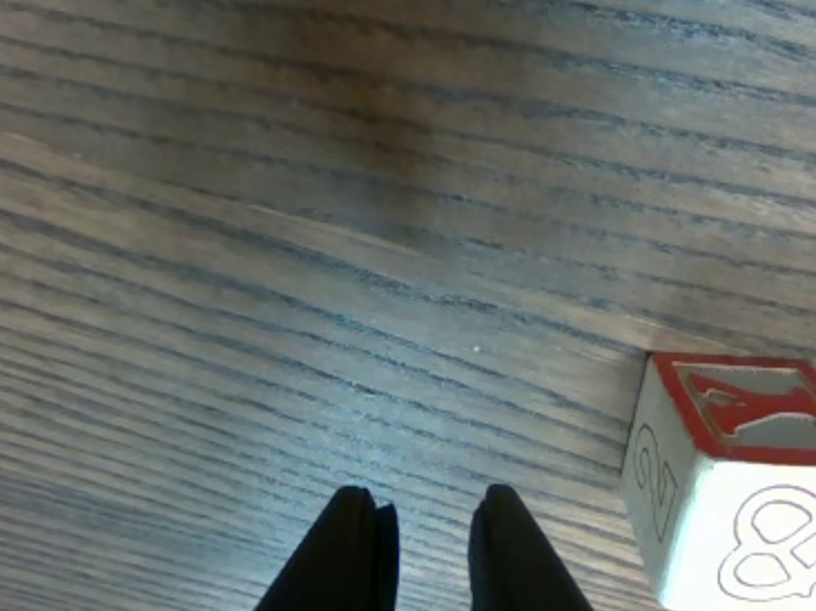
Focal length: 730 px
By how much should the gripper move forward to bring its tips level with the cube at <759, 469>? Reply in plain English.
The gripper's remaining advance to be level with the cube at <759, 469> is 0.4 inches.
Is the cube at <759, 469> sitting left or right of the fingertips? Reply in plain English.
Relative to the end effector, the cube at <759, 469> falls on the right.
